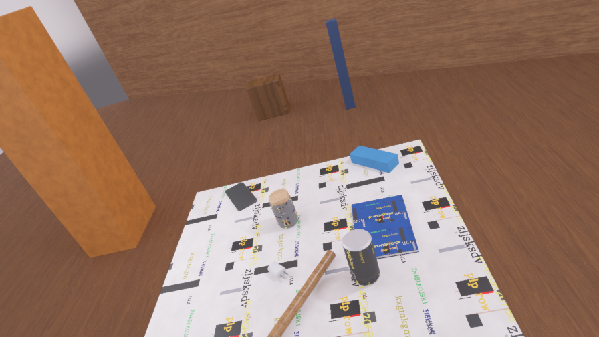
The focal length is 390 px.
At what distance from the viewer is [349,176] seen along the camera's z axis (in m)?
1.259

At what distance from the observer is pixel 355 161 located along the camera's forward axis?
4.261 feet

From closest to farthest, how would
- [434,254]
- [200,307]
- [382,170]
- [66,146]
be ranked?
1. [434,254]
2. [200,307]
3. [382,170]
4. [66,146]

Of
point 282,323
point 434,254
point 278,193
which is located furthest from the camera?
point 278,193

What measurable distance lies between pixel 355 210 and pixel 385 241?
15.3cm

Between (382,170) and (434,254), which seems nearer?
(434,254)

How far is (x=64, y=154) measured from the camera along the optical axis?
2.257 metres

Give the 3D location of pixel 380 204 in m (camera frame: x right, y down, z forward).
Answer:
(0.228, 0.100, 1.095)

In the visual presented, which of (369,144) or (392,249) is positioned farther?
(369,144)

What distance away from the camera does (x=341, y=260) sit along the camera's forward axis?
3.211 ft

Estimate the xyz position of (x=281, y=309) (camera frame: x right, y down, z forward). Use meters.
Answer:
(-0.041, 0.328, 0.906)

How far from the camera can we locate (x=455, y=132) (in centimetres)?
274.1

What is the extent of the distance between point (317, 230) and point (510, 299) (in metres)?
1.065

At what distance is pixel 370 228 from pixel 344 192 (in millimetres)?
194

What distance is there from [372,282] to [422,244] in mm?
163

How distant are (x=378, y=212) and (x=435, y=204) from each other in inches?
5.95

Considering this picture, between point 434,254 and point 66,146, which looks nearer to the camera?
point 434,254

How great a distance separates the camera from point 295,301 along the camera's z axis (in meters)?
0.882

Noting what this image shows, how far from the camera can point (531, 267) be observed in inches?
68.07

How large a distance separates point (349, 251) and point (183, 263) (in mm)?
546

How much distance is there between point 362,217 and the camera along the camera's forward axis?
3.514ft

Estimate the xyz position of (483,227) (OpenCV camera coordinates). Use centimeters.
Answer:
(93.6, 29.8, 199.1)

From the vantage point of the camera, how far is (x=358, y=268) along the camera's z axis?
862mm
